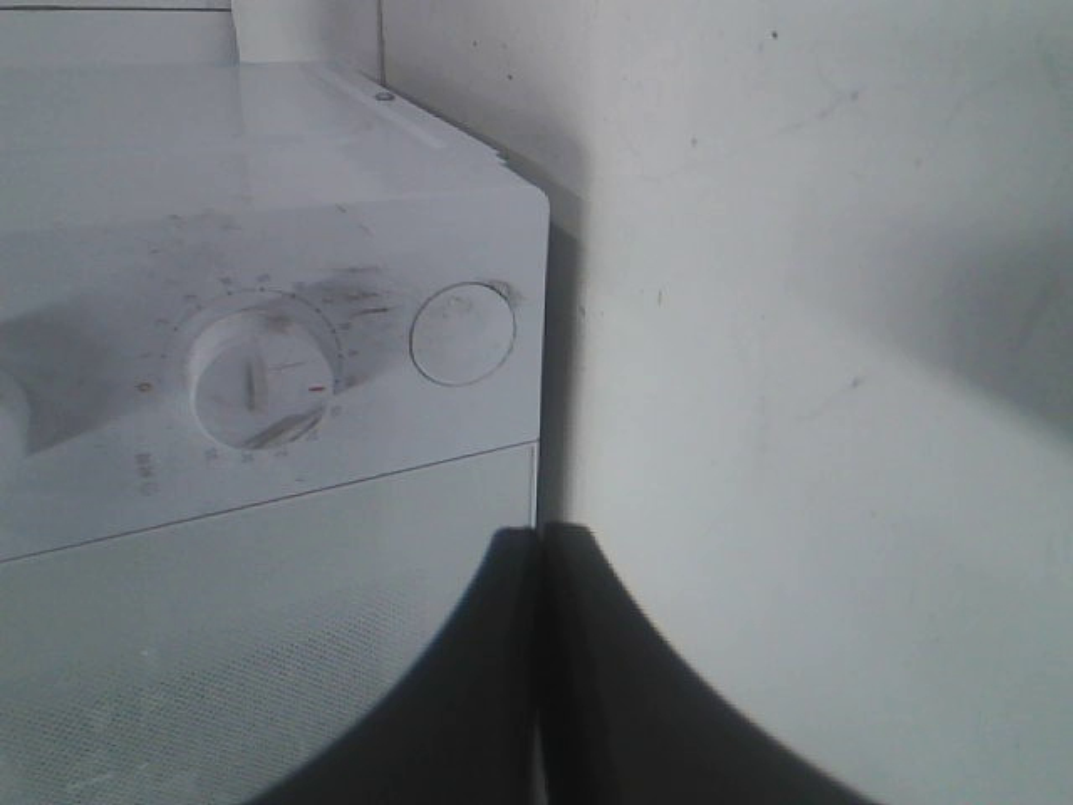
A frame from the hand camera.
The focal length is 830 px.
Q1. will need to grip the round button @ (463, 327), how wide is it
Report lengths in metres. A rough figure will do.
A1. 0.03 m wide.

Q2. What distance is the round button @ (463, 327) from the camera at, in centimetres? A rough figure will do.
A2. The depth is 26 cm.

